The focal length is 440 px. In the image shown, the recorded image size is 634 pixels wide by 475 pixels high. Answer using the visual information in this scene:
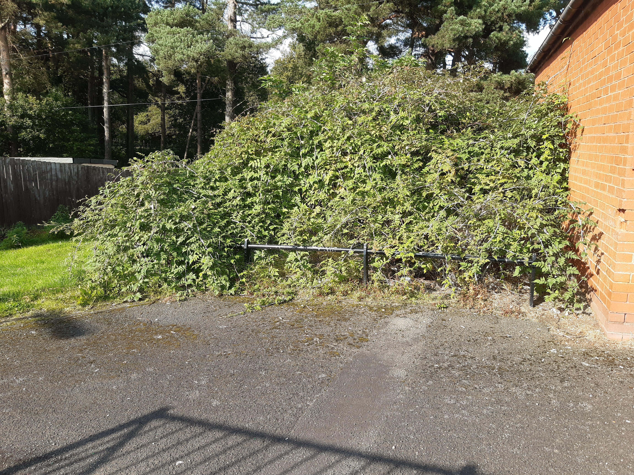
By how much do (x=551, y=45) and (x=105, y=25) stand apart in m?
24.9

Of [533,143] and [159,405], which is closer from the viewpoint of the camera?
[159,405]

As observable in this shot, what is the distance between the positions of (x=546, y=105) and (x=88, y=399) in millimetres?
5883

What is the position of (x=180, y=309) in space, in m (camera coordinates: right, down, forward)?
(-1.50, 0.80, 4.82)

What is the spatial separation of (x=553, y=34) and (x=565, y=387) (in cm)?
461

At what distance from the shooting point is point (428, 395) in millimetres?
3000

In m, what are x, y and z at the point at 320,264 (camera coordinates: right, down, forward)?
(0.05, 0.36, 5.70)

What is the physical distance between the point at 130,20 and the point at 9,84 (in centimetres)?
787

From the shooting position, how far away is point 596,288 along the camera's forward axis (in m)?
4.20

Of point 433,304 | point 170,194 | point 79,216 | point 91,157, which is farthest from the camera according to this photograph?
point 91,157

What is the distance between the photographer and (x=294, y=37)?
21.7 metres

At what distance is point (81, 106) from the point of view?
25.3m

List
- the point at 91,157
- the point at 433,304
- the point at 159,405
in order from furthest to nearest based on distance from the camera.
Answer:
the point at 91,157 → the point at 433,304 → the point at 159,405

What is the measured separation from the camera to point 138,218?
5.32 meters

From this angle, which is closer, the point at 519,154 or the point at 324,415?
the point at 324,415

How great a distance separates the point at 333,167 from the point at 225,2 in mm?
23141

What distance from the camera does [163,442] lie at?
2.50 metres

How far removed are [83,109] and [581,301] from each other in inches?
1228

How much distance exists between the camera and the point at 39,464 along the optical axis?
2.35 meters

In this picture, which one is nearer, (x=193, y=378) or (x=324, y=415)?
(x=324, y=415)

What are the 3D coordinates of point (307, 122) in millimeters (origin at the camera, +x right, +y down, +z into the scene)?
(-133, -1647, 6230)

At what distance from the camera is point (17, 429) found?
2.66 meters

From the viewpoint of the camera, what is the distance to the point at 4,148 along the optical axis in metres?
21.5
